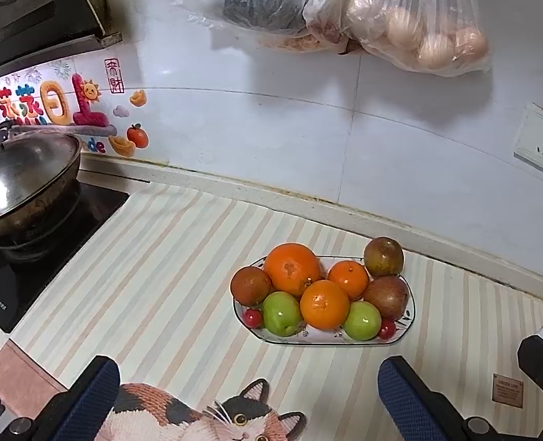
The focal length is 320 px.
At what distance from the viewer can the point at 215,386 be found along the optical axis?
0.367m

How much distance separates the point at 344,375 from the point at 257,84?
0.454 meters

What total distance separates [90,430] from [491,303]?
0.622 m

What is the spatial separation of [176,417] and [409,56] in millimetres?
517

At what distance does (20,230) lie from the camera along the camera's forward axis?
18.04 inches

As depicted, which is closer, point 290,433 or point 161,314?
point 290,433

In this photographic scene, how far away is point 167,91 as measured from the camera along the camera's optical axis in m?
0.545

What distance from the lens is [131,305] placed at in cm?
45.4

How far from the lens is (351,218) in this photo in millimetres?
574

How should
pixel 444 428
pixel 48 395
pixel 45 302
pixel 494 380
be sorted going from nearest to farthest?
1. pixel 444 428
2. pixel 48 395
3. pixel 494 380
4. pixel 45 302

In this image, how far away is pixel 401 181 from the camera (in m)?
0.501

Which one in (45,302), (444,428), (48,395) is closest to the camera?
(444,428)

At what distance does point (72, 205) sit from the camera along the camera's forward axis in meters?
0.555

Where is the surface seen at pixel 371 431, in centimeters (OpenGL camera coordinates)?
(13.3, -26.0, -32.2)

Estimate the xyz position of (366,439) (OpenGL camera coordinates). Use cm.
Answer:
(12.6, -26.6, -31.5)

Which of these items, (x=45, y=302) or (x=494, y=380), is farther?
(x=45, y=302)

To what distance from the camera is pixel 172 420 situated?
1.067 ft

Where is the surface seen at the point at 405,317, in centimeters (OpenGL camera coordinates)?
(20.3, -13.8, -43.0)

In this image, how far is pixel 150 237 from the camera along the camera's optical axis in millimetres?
567

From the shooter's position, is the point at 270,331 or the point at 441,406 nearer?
the point at 441,406

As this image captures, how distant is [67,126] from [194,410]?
0.762 meters

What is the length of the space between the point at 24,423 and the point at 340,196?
0.559m

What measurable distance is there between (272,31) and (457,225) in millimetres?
434
